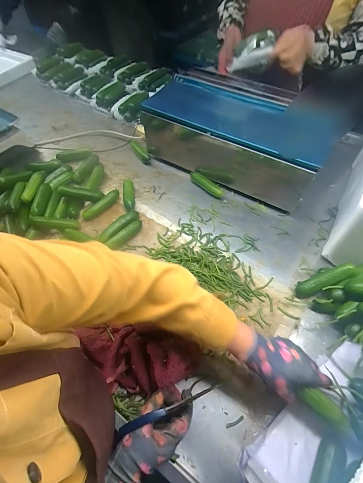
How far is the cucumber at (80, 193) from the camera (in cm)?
64.5
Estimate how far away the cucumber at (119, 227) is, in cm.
60.2
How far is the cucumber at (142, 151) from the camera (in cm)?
77.1
